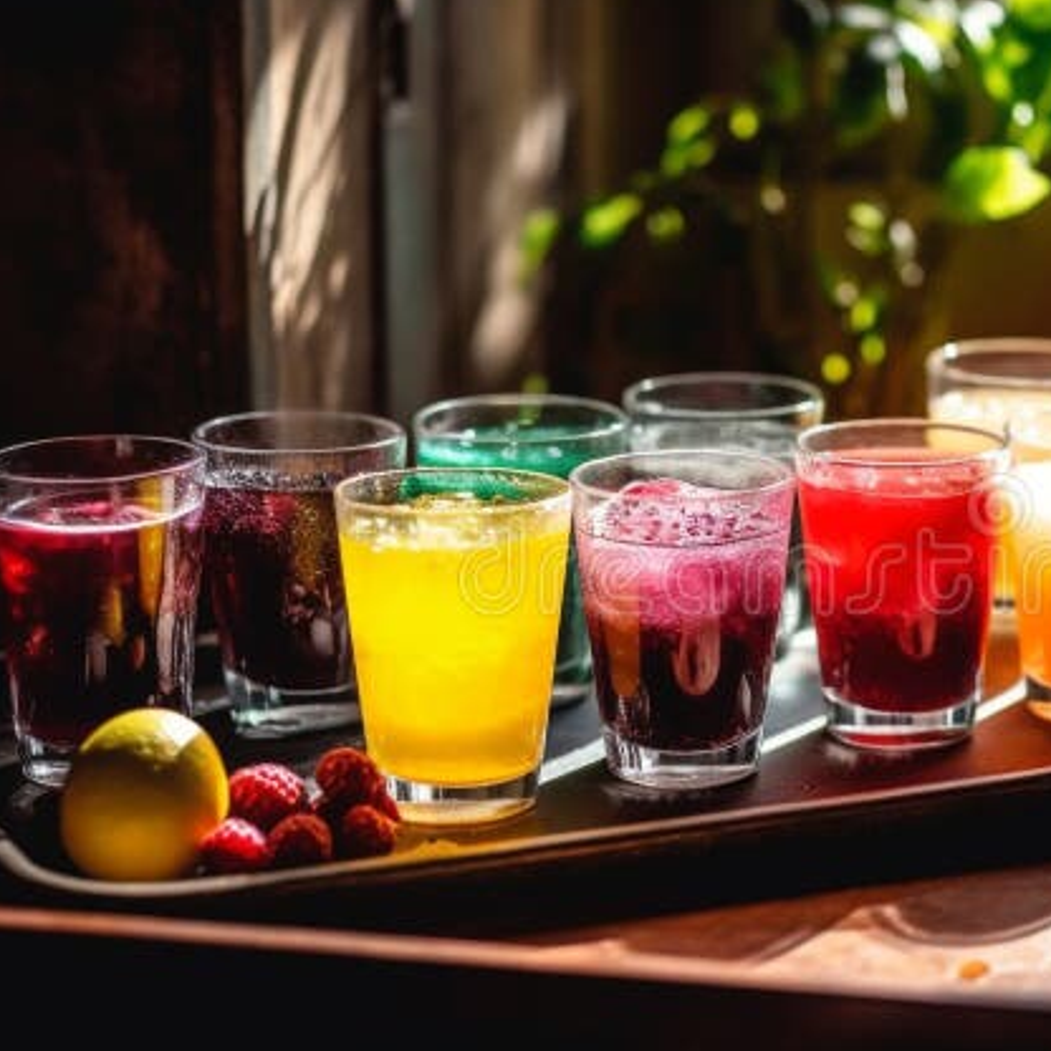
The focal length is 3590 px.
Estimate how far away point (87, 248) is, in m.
1.184
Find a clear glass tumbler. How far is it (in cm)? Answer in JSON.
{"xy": [94, 582], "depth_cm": 103.3}
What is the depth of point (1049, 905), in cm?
100.0
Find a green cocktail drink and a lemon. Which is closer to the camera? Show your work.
Green cocktail drink: pixel (536, 453), depth ≈ 111.3 cm
Lemon: pixel (142, 797), depth ≈ 97.8 cm
Compare the depths: 97.8 < 111.3
Closer: lemon
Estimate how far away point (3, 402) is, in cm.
120.0
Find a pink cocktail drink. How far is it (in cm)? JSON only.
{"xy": [683, 607], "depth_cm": 103.5}
